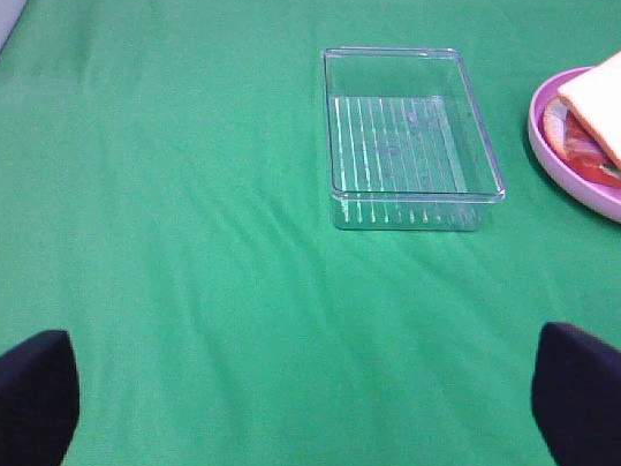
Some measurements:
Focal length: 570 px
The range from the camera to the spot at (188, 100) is 558 mm.
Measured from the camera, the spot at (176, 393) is 375 mm away.
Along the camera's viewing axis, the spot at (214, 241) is 453 mm out.
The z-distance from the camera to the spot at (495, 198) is 438 mm.
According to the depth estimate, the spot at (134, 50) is 604 mm from the camera.
